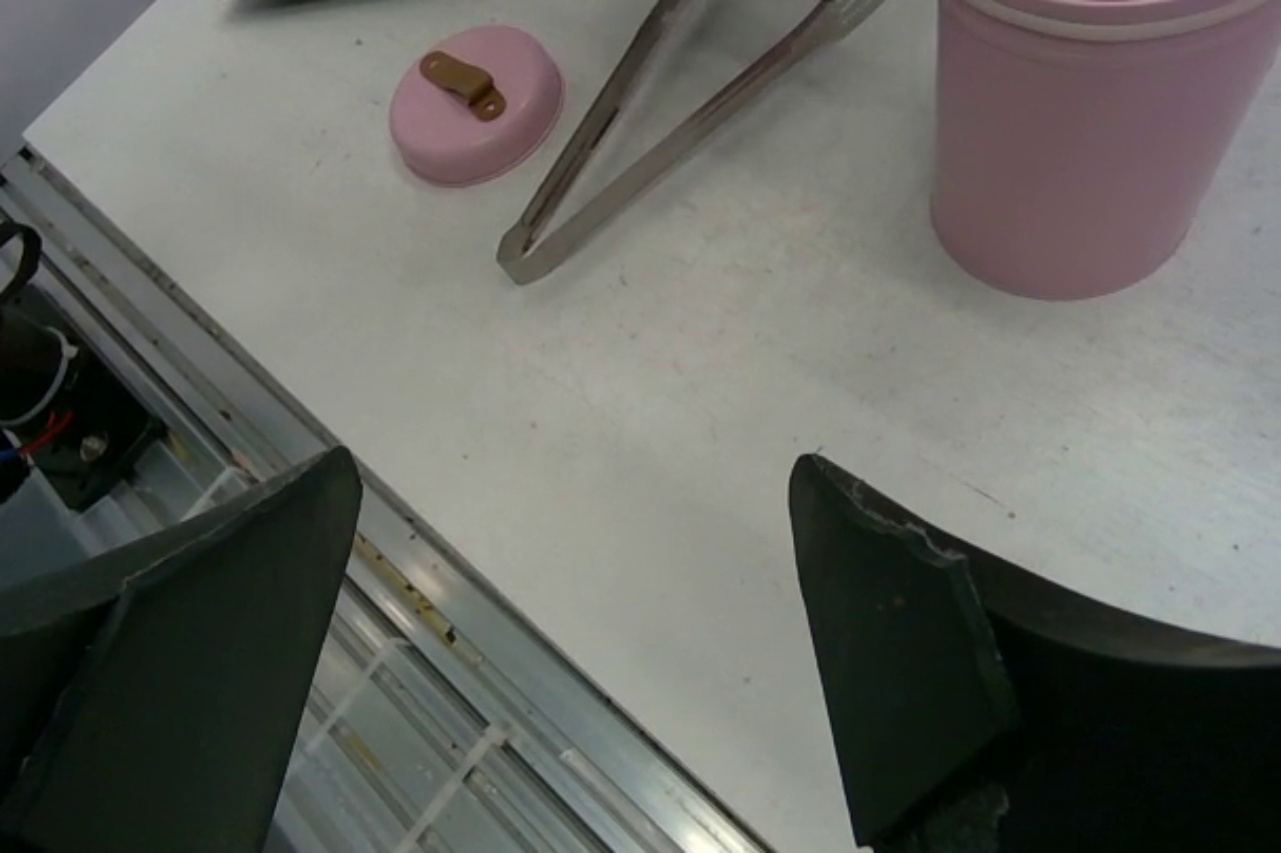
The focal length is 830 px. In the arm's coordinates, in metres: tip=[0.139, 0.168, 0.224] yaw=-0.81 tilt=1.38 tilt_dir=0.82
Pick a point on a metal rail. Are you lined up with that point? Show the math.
Metal rail: at (459, 706)
Where the gripper would land if lowered vertically: (761, 661)
Gap right in the picture ≈ -0.135 m
Gap up in the picture ≈ -0.013 m
Picture right, in the arm's axes = (cos(yaw), sin(yaw)) = (cos(-0.81), sin(-0.81)) = (0.689, -0.724)
Picture up, in the arm's axes = (-sin(yaw), cos(yaw)) = (0.724, 0.689)
Move = gap right · picture right + gap up · picture up = -0.135 · (0.689, -0.724) + (-0.013) · (0.724, 0.689) = (-0.102, 0.089) m
Target = tip + move = (0.139, 0.168) + (-0.102, 0.089) = (0.037, 0.257) m
Length of the move = √((-0.102)² + 0.089²) = 0.135 m
Lined up (within 0.02 m)? 0.135 ≥ 0.02, so no
